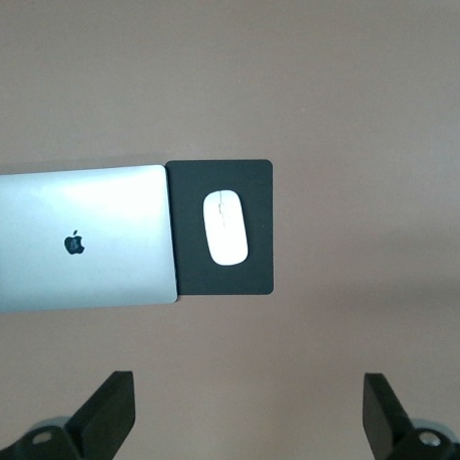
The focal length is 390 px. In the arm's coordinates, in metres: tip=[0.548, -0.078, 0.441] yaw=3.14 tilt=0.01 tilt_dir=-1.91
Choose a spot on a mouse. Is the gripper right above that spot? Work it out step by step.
Mouse: pixel (221, 205)
Spot straight below the gripper: (265, 264)
Gap right in the picture: about -0.062 m
Gap up in the picture: about 0.092 m
Picture right, in the arm's axes = (cos(yaw), sin(yaw)) = (cos(3.14), sin(3.14)) = (-1.000, 0.002)
Picture up, in the arm's axes = (-sin(yaw), cos(yaw)) = (-0.002, -1.000)
Move = gap right * picture right + gap up * picture up = -0.062 * (-1.000, 0.002) + 0.092 * (-0.002, -1.000) = (0.062, -0.092) m
New position = tip + move = (0.548, -0.078) + (0.062, -0.092) = (0.610, -0.170) m
Distance to move = sqrt(0.062^2 + (-0.092)^2) = 0.111 m
Lined up (within 0.02 m)? 0.111 >= 0.02, so no
